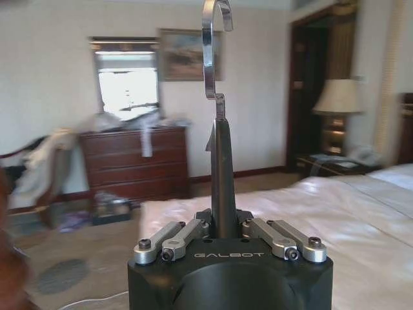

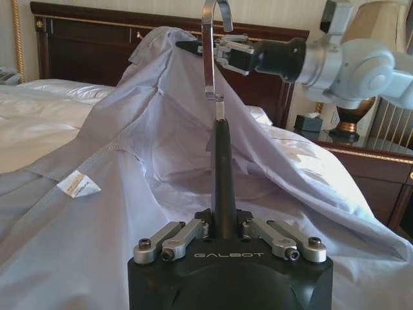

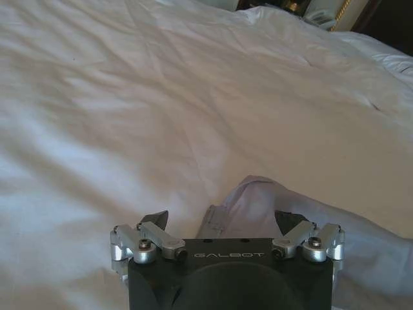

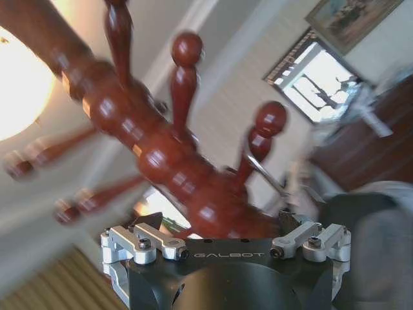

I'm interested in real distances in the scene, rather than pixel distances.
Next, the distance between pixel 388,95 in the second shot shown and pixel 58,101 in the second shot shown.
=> Roughly 107 cm.
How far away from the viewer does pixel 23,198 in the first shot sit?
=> Roughly 241 cm.
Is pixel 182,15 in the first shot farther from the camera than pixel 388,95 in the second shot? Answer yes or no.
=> Yes.
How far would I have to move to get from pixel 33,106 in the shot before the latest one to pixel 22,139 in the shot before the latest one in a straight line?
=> Roughly 5 cm.
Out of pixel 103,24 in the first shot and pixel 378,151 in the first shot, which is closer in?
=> Pixel 378,151 in the first shot.
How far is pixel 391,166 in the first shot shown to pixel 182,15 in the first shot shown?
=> Roughly 281 cm.
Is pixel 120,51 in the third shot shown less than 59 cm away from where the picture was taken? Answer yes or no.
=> Yes.
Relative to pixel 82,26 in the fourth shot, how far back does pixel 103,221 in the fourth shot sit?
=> Roughly 253 cm.
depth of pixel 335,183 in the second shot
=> Roughly 69 cm.
